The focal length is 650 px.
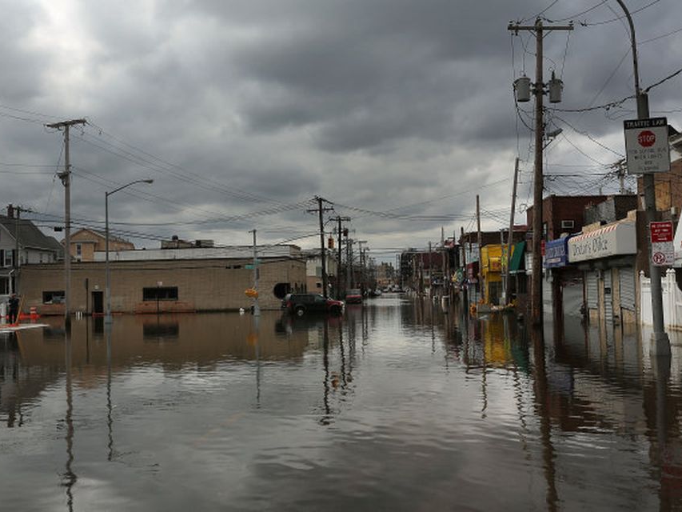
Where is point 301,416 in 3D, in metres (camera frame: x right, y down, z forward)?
(-0.61, 2.49, 10.16)

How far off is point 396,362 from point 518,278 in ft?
112

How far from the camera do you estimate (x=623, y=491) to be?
616cm

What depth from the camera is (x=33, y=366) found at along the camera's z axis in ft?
60.2

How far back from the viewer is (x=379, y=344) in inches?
896

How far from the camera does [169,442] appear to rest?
8597 mm

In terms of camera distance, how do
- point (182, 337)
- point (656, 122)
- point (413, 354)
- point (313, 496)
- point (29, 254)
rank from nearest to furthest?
point (313, 496) → point (656, 122) → point (413, 354) → point (182, 337) → point (29, 254)

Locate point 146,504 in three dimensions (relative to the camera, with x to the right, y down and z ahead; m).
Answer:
(-1.81, 2.31, 6.07)

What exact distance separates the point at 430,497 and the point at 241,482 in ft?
6.41

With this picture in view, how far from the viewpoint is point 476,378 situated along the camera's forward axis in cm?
1402

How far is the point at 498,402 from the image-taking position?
11.0 m

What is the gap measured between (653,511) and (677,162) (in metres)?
24.8

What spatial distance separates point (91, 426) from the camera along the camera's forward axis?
32.1 feet

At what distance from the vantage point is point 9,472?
7278mm

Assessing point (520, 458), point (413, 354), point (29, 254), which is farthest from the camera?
point (29, 254)

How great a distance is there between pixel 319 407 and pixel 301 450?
2.89 m

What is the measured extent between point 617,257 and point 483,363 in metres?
16.3

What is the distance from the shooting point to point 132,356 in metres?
20.6

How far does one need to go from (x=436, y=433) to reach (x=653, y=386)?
5753mm

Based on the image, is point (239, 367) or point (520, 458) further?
point (239, 367)

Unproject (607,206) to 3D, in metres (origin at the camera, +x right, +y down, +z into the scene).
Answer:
(14.74, -2.77, 36.39)

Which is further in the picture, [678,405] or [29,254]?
[29,254]

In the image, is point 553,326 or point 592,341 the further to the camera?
point 553,326
